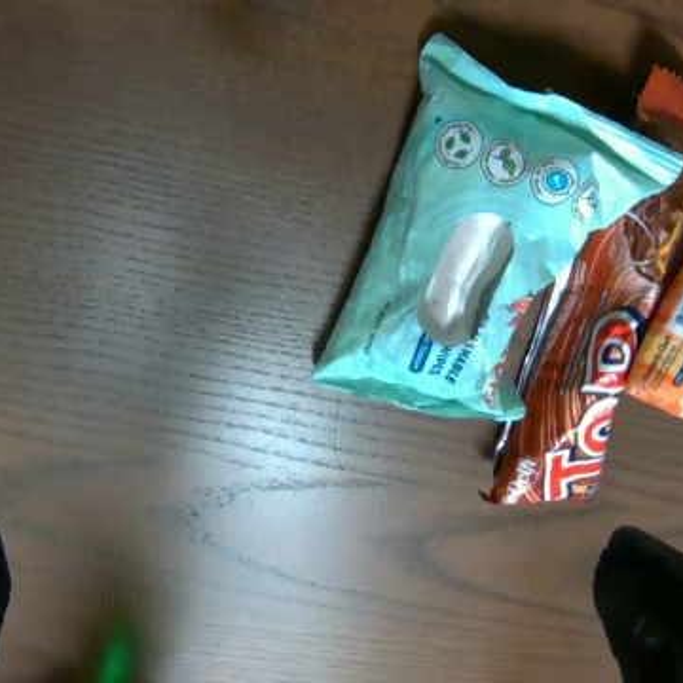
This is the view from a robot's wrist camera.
Hey, is the hand aimed at the packet at (520, 171) to within about 5 centimeters? Nope.
how much further does the gripper need to advance to be level with the packet at (520, 171)
Report lengths in centimeters. Roughly 11.1 centimeters.
